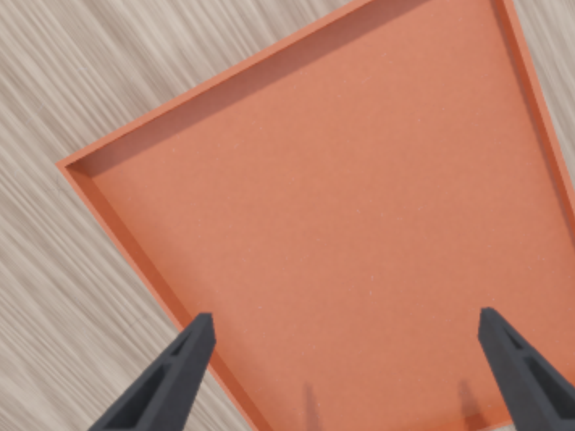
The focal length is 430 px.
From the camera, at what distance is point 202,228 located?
0.846 feet

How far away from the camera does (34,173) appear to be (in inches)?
10.48

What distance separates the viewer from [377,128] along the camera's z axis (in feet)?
0.71

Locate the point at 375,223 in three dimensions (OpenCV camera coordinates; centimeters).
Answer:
(5.1, 0.4, 23.8)

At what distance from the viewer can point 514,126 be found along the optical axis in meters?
0.20

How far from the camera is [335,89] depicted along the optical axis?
0.21 meters

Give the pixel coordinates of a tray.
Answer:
(365, 221)

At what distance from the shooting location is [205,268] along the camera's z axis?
0.879 feet

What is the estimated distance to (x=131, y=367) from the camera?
31.1 cm

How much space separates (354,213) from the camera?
0.24m

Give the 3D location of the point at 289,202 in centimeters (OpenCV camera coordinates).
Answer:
(0.3, -0.8, 24.2)
